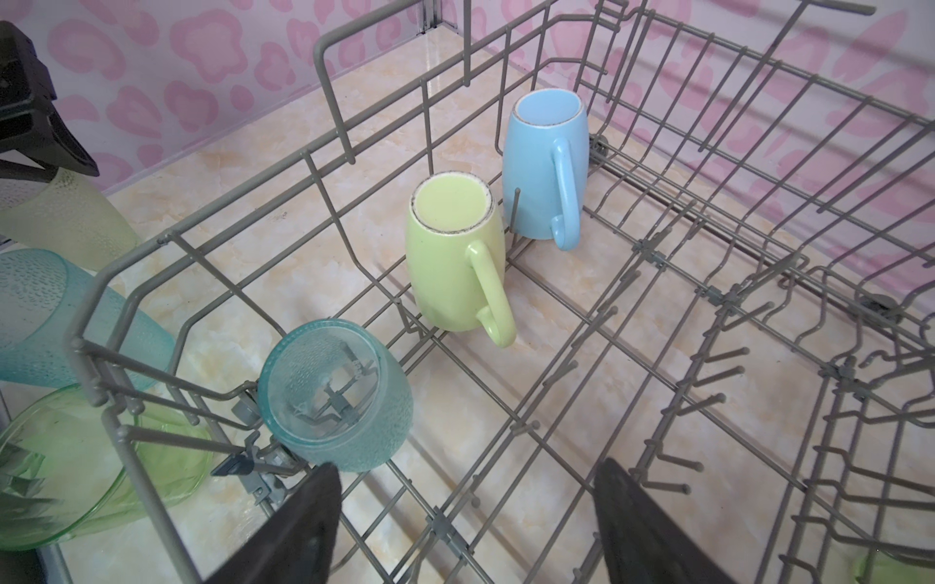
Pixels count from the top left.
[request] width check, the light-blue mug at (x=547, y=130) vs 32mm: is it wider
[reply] Yes.
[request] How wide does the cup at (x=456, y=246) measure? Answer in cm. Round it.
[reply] The cup at (x=456, y=246) measures 7cm across.
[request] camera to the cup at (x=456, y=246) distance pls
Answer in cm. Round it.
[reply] The camera is separated from the cup at (x=456, y=246) by 21cm.
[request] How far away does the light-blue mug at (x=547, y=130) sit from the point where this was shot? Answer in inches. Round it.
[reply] The z-distance from the camera to the light-blue mug at (x=547, y=130) is 10in.
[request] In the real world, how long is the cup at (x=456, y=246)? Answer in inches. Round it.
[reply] The object referred to as the cup at (x=456, y=246) is roughly 5in long.
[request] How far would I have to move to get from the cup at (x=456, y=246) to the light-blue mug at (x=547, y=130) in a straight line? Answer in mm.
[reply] The light-blue mug at (x=547, y=130) lies at a distance from the cup at (x=456, y=246) of about 123mm.
